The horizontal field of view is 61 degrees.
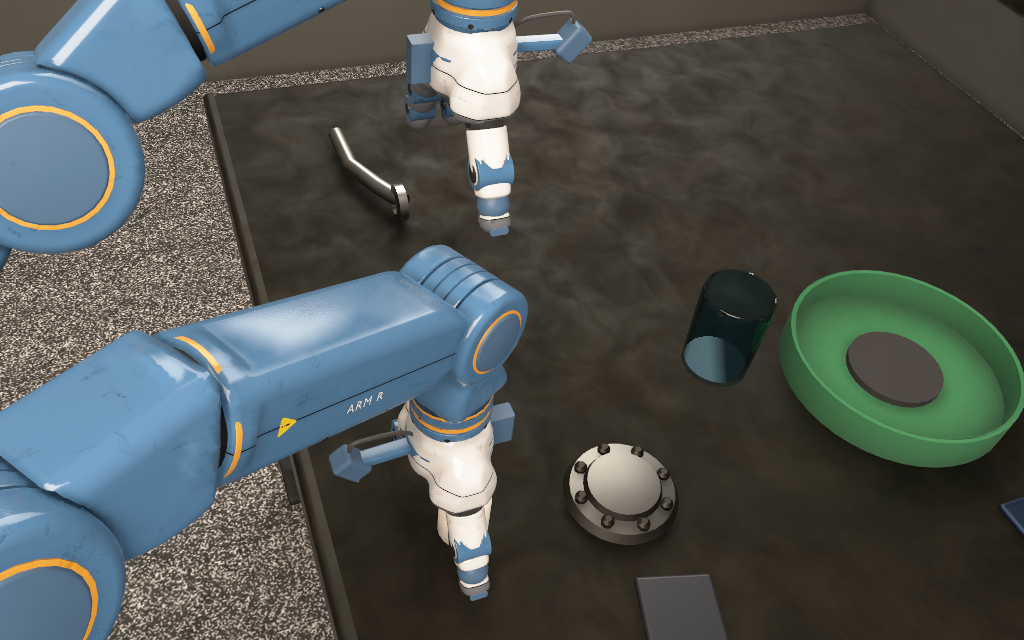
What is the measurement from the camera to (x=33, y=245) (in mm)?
458

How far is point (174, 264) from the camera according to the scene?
7.044 ft

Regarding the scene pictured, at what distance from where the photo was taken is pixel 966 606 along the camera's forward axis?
75.0 centimetres

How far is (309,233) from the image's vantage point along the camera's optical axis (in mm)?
1002

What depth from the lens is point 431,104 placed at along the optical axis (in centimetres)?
70.3

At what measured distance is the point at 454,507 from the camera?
62.9 centimetres

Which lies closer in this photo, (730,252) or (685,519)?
(685,519)

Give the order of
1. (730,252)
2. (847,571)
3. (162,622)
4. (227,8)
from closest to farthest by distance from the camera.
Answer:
1. (227,8)
2. (847,571)
3. (730,252)
4. (162,622)

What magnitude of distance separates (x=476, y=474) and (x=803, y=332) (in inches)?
19.45

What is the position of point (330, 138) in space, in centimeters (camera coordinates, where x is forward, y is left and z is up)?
(111.3, 23.1, 23.1)

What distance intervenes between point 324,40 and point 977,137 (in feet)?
6.705

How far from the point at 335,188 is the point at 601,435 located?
462 mm

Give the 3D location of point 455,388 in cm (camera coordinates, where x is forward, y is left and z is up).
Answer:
(56.5, 3.7, -4.4)

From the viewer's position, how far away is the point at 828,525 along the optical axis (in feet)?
2.605

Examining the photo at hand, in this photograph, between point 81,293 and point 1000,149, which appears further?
point 81,293

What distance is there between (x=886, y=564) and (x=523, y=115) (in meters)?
0.739

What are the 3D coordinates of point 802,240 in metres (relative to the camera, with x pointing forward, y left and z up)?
(1.080, -0.359, 0.098)

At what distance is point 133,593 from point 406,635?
1085 millimetres

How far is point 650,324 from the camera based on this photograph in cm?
95.2

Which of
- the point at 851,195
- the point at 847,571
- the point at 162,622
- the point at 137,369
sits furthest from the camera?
the point at 162,622

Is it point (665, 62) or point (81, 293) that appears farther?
point (81, 293)

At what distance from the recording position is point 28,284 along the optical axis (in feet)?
6.740

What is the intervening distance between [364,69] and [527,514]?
2.360 m
